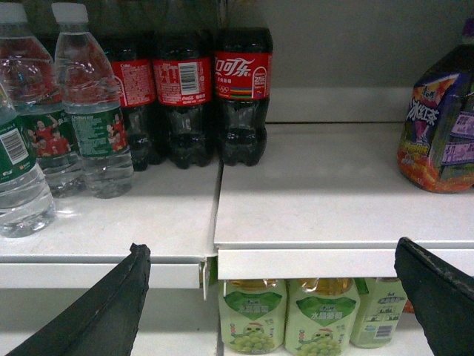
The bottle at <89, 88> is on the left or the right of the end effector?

Left.

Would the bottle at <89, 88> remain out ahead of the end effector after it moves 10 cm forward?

Yes.

